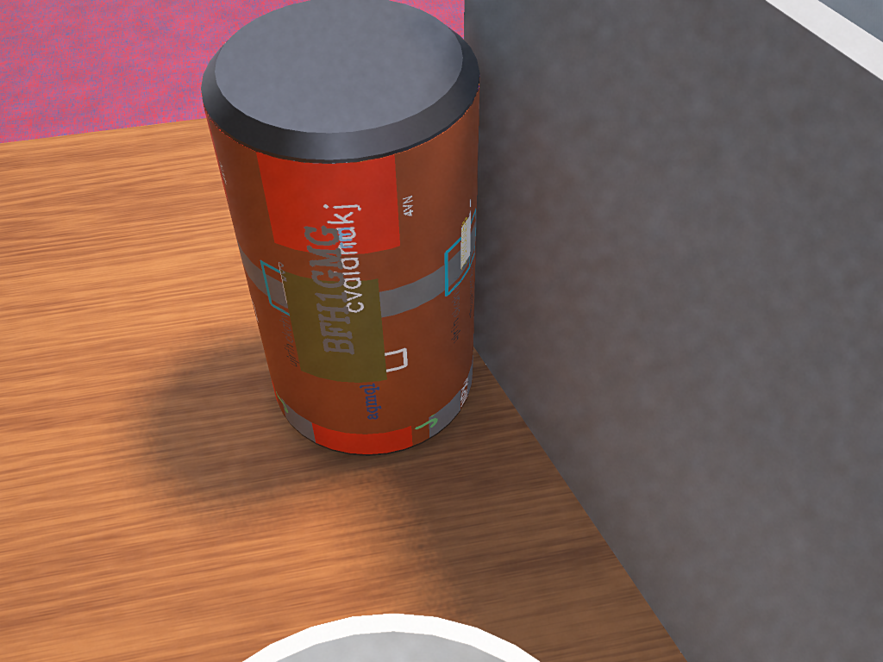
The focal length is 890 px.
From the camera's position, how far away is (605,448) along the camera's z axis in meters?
0.24

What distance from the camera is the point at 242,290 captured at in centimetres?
32.9

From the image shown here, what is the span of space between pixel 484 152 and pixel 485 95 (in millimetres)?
18

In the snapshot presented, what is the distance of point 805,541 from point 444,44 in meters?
0.14

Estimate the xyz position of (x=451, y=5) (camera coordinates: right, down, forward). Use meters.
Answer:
(0.024, -0.781, 2.140)

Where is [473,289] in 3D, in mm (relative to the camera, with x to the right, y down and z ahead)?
(9, -12, 260)

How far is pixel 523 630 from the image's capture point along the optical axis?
243mm

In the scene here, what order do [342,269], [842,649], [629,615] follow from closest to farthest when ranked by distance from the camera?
[842,649]
[342,269]
[629,615]

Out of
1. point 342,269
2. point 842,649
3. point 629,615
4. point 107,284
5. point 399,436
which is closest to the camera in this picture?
point 842,649

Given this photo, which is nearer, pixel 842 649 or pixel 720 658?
pixel 842 649

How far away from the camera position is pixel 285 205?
0.20 m

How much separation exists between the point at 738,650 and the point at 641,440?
0.174ft

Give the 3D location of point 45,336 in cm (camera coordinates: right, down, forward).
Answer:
(-14.0, 0.2, 31.6)

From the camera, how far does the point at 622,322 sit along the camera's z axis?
20.6 cm

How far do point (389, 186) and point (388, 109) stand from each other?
0.02m

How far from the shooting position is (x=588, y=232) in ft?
0.67

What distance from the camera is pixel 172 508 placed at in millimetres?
269

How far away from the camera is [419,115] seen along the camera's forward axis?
19.5cm

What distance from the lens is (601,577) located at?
9.96 inches

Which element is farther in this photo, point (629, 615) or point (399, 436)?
point (399, 436)

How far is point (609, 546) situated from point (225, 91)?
163 millimetres

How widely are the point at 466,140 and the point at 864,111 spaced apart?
103mm
